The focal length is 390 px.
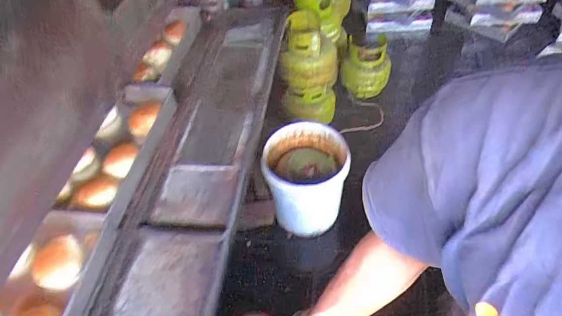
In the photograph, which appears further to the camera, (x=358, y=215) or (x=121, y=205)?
(x=358, y=215)

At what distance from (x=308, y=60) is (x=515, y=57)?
1.245m

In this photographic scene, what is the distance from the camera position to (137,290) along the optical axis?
79.8 centimetres

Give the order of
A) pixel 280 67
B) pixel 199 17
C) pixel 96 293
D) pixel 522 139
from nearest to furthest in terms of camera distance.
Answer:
pixel 522 139 → pixel 96 293 → pixel 199 17 → pixel 280 67

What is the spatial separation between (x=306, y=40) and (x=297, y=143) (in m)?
0.377

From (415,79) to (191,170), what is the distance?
1.627m

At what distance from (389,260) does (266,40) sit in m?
1.125

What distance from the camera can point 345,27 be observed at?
1.670 m

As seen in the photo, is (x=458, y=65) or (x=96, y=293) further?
(x=458, y=65)

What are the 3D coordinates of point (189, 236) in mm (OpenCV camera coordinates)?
(-199, 170, 843)

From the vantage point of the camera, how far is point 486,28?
6.882ft

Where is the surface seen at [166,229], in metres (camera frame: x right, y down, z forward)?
(-0.255, 0.160, 0.868)

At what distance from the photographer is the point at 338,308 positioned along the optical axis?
51.5 cm

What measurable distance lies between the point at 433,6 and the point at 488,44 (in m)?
0.363

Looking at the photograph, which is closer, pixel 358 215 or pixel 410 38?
pixel 358 215

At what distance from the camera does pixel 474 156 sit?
8.97 inches

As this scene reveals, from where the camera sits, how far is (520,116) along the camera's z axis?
20.9cm

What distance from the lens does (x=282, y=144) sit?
142.1 cm

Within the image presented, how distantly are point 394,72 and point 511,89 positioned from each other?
1859 mm

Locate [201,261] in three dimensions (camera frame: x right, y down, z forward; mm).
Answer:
(-165, 216, 811)

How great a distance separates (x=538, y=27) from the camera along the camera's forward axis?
6.335ft

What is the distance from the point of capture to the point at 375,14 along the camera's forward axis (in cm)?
199.9

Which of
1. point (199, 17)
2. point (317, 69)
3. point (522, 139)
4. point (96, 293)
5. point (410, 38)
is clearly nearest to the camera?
point (522, 139)
